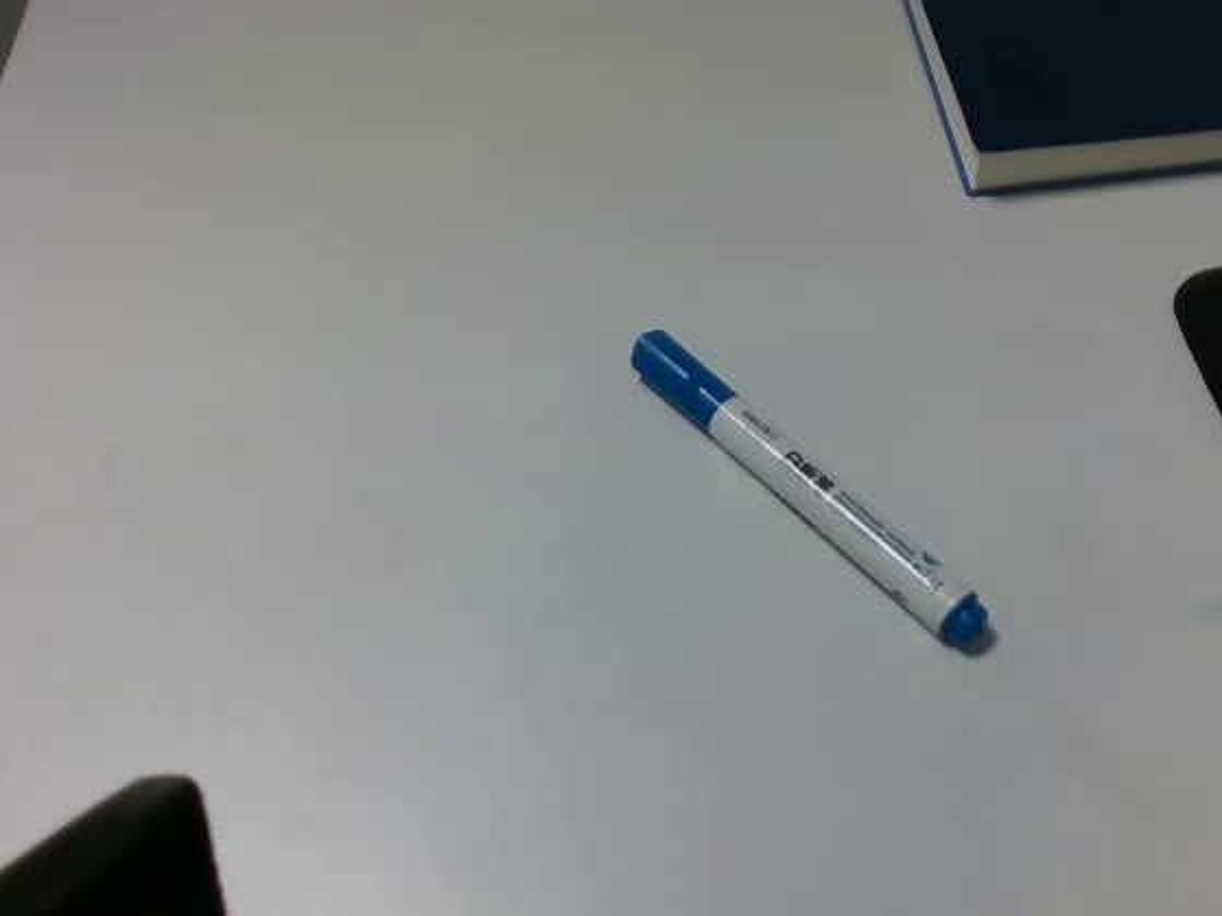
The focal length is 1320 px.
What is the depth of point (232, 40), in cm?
49.9
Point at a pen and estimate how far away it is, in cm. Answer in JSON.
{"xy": [816, 488], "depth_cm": 38.4}
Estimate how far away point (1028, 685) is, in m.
0.368
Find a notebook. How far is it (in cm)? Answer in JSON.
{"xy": [1159, 77], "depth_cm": 48.3}
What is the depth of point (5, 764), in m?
0.348
